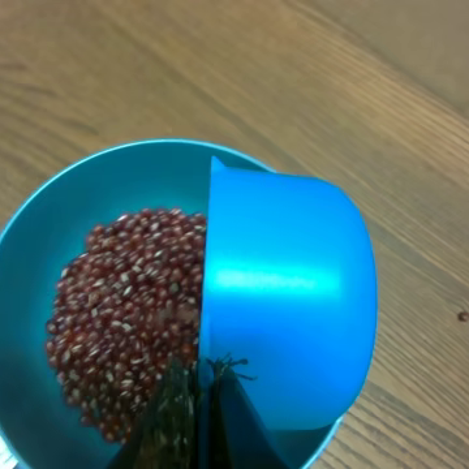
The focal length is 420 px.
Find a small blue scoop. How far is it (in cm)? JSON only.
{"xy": [289, 266], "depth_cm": 10.0}
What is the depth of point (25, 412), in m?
0.182
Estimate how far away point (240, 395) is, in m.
0.075
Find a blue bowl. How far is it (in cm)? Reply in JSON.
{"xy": [151, 173], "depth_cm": 22.8}
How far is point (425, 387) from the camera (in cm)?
29.1
